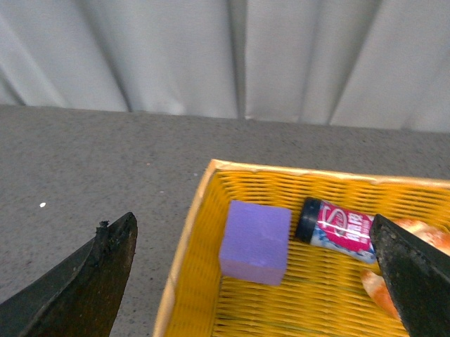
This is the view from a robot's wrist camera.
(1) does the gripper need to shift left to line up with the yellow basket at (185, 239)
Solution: yes
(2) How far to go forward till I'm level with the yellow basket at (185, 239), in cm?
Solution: 11.2 centimeters along the approach axis.
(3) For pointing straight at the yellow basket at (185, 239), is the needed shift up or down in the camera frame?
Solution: I'd say down.
